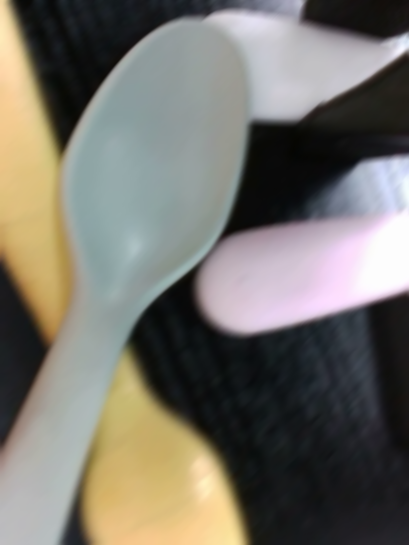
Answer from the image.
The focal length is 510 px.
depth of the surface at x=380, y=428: 12.9cm
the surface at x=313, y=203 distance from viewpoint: 12.5cm
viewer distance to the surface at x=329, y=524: 12.5cm
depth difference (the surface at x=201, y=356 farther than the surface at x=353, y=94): 2.9cm
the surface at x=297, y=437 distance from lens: 12.2cm
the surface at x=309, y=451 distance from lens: 12.3cm
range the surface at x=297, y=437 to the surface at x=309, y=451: 0.5cm
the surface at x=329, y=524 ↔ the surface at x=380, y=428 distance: 2.6cm
